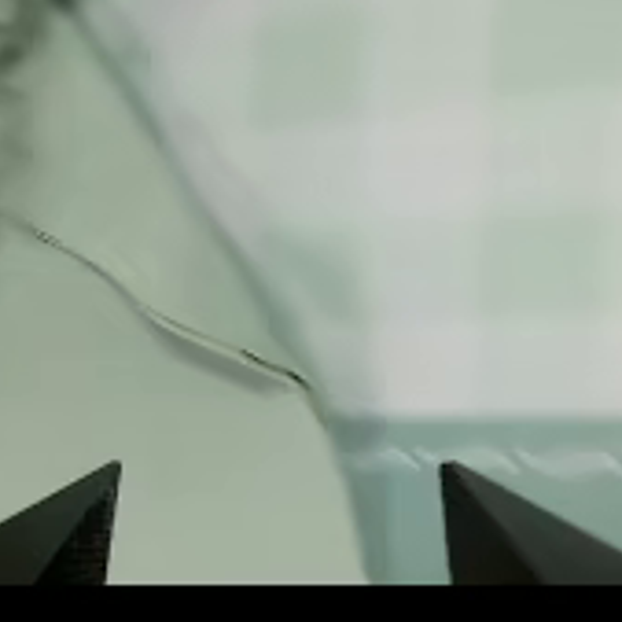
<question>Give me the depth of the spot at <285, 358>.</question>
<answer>13.2 inches, roughly.</answer>
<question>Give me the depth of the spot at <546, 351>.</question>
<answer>11.6 inches, roughly.</answer>
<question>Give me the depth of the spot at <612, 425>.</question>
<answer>11.6 inches, roughly.</answer>
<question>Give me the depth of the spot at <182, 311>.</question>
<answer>13.6 inches, roughly.</answer>
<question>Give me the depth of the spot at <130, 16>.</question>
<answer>12.4 inches, roughly.</answer>
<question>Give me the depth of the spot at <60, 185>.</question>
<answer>13.7 inches, roughly.</answer>
